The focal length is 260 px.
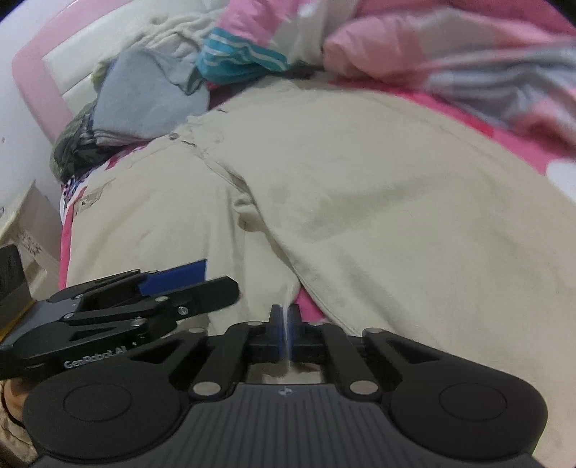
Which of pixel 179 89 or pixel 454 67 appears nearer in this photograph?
pixel 454 67

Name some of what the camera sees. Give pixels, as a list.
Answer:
- pink headboard (39, 82)

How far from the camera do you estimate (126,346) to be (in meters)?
0.104

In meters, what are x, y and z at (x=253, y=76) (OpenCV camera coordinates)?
(-0.060, -0.315, 0.427)

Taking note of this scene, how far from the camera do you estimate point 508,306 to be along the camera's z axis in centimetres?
11.5

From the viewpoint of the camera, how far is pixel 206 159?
284 mm

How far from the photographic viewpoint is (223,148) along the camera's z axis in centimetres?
28.2

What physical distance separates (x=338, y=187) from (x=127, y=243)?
0.700 ft

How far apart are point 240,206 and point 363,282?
10.8cm

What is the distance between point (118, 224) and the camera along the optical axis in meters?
0.271

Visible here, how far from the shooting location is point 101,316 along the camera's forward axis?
0.114 meters

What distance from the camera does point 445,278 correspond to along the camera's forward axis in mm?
140

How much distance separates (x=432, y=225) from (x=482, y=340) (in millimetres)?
86

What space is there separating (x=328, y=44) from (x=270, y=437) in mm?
410

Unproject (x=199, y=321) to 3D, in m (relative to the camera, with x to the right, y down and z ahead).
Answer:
(-0.055, 0.048, 0.164)

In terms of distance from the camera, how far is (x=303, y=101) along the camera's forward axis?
13.32 inches

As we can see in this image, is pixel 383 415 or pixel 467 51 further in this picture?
pixel 467 51

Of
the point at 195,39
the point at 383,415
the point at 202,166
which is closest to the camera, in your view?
the point at 383,415
